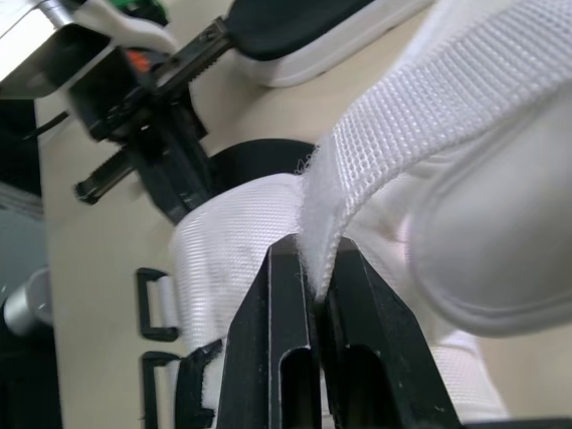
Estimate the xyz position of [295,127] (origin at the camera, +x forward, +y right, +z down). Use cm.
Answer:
(22.8, 0.5, -5.0)

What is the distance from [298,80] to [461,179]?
0.143 m

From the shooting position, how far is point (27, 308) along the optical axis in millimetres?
343

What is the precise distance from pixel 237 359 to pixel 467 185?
0.086 metres

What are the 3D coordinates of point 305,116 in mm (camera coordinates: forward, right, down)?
(228, 11, -57)

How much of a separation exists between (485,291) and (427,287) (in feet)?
0.049

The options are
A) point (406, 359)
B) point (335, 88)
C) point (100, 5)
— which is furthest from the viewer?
point (335, 88)

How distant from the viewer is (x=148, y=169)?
0.177 m

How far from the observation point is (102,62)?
16.3 centimetres

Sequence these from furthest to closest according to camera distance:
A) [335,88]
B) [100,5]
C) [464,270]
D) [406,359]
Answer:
1. [335,88]
2. [100,5]
3. [464,270]
4. [406,359]

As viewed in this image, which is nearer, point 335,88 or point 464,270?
point 464,270

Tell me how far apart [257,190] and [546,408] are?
121 millimetres

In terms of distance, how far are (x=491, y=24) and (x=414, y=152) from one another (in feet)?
0.089

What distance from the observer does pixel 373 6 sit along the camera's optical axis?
0.210 m

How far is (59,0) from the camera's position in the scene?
11.8 centimetres

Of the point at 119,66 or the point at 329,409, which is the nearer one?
the point at 329,409

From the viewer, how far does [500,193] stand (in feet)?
0.358

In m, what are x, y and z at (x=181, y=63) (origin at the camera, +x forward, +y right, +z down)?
(0.173, -0.046, -0.067)

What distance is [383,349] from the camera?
0.061 m

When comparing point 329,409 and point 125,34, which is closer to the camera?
point 329,409

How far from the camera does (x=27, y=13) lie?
11.2 cm

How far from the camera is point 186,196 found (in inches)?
6.70

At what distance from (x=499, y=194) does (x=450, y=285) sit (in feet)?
0.095
